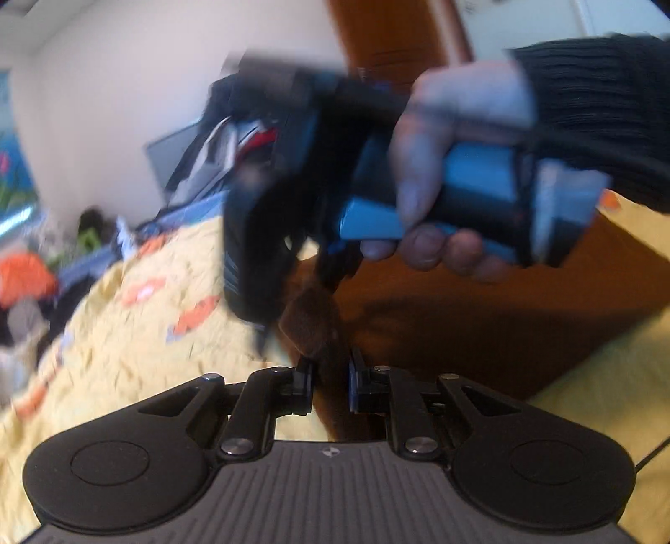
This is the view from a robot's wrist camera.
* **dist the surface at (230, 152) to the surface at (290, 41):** 1.09 meters
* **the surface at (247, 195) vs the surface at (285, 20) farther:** the surface at (285, 20)
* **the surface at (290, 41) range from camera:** 1.84 meters
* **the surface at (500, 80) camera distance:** 0.10 meters
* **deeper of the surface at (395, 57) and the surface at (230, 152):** the surface at (395, 57)
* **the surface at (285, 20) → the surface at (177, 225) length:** 1.94 meters
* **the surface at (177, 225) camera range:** 0.94 meters
